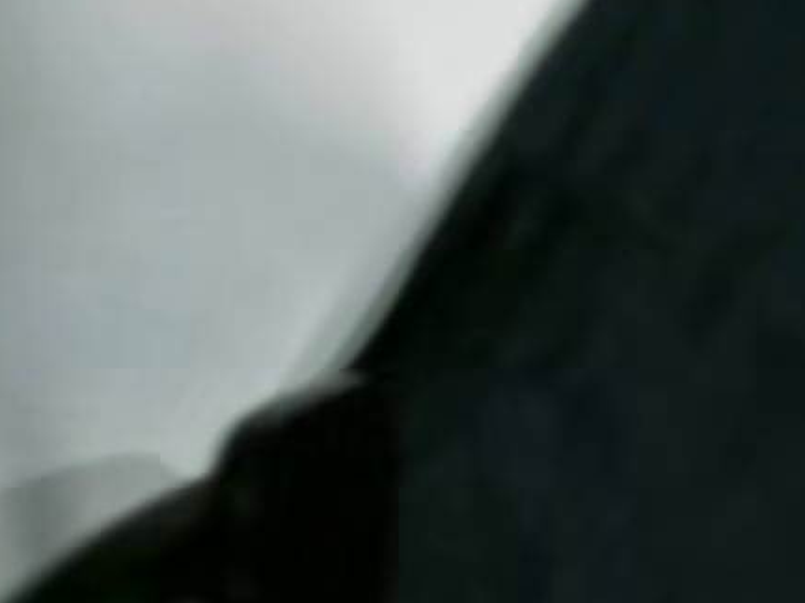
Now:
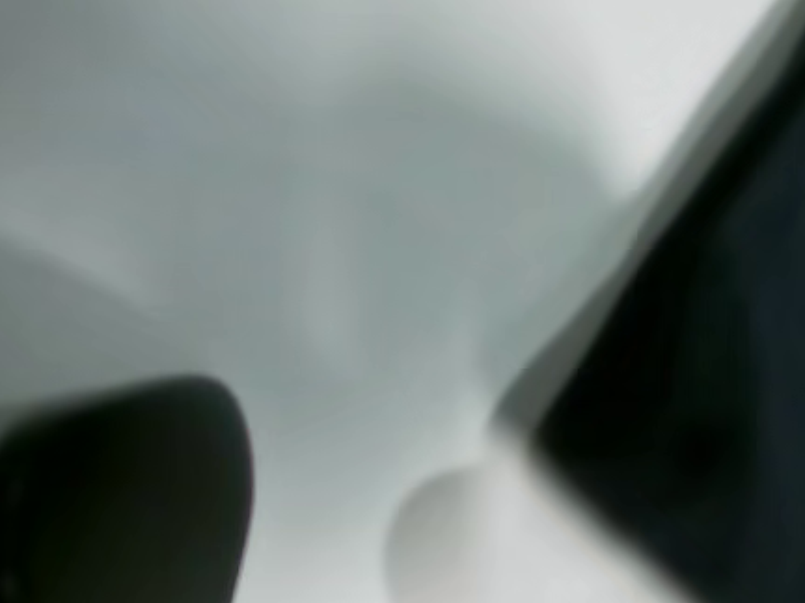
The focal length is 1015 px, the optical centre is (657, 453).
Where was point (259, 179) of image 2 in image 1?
out of view
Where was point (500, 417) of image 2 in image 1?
out of view
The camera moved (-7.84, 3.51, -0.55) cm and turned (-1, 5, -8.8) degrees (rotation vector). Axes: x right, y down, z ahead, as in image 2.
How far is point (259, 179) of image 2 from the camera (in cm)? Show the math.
In image 1: out of view, so can't triangulate
Depth ≈ 12.9 cm
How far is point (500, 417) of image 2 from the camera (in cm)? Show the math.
In image 1: out of view, so can't triangulate
Depth ≈ 14.1 cm
